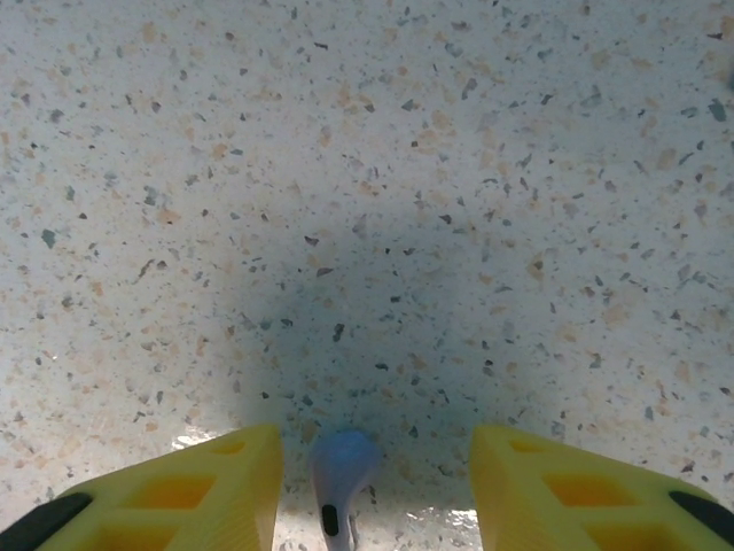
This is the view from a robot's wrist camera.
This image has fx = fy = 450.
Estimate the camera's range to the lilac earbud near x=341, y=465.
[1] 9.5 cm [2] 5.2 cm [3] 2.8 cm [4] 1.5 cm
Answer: [1]
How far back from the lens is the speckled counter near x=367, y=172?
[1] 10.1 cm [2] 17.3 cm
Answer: [1]
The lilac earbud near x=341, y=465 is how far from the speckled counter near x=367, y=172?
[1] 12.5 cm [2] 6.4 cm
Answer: [2]
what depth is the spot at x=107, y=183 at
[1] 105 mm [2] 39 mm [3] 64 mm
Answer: [1]
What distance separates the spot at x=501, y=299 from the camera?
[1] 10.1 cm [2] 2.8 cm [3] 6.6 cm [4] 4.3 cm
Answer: [1]
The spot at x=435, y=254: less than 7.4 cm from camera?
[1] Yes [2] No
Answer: [2]
